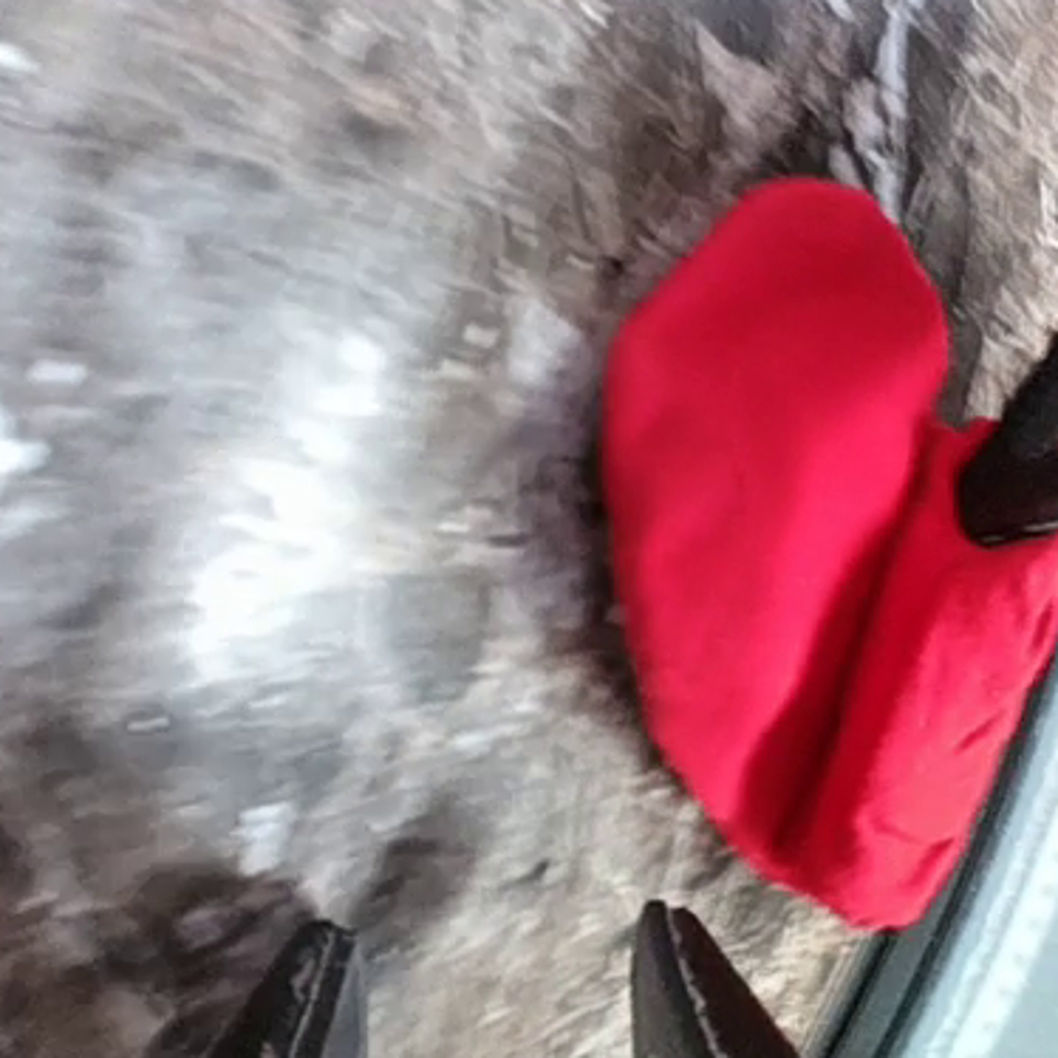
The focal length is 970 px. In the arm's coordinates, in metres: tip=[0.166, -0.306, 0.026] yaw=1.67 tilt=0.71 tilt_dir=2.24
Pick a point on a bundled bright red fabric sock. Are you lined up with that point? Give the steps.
Bundled bright red fabric sock: pixel (835, 657)
Spot straight below the gripper: (411, 887)
Offset right in the picture ≈ 0.064 m
Offset up in the picture ≈ 0.018 m
Picture right, in the arm's axes = (cos(yaw), sin(yaw)) = (cos(1.67), sin(1.67)) = (-0.099, 0.995)
Picture up, in the arm's axes = (-sin(yaw), cos(yaw)) = (-0.995, -0.099)
Move = offset right × picture right + offset up × picture up = 0.064 × (-0.099, 0.995) + 0.018 × (-0.995, -0.099) = (-0.024, 0.062) m
Goal = tip + move = (0.166, -0.306) + (-0.024, 0.062) = (0.142, -0.244) m
Distance to move = √((-0.024)² + 0.062²) = 0.066 m
Lined up (within 0.02 m)? 0.066 ≥ 0.02, so no
